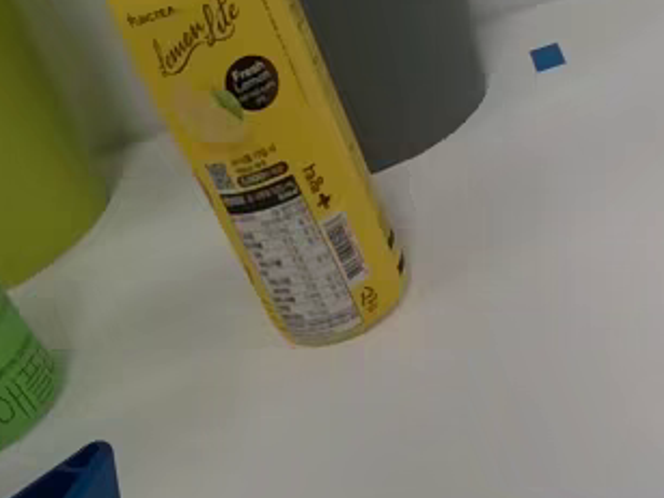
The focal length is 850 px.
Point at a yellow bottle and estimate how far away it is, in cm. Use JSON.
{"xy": [212, 18], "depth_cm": 28.1}
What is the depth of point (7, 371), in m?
0.36
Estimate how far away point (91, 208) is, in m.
0.55
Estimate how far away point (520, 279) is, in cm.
35.0
